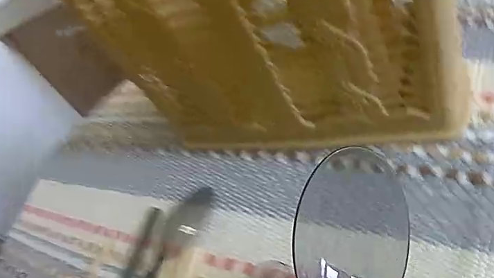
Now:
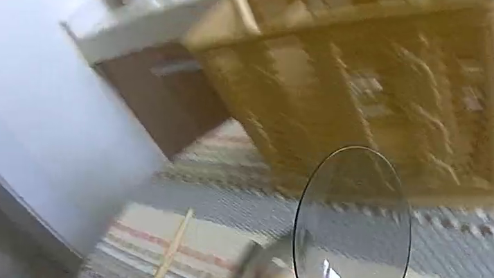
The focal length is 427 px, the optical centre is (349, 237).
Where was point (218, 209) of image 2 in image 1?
[121, 175]
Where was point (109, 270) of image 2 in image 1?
[20, 259]
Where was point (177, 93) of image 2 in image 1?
[87, 53]
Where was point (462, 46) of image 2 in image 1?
out of view
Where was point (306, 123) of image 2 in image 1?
[195, 60]
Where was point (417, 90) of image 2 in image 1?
[322, 1]
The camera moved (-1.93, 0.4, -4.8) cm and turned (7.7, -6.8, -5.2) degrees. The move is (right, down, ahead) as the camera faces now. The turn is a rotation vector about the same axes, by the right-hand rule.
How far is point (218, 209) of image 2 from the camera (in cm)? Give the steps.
Same point in image 1: (121, 175)
Lens distortion: too large to triangulate
Depth ≈ 35.5 cm
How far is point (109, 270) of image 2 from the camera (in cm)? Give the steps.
Same point in image 1: (20, 259)
Lens distortion: too large to triangulate
Depth ≈ 36.4 cm
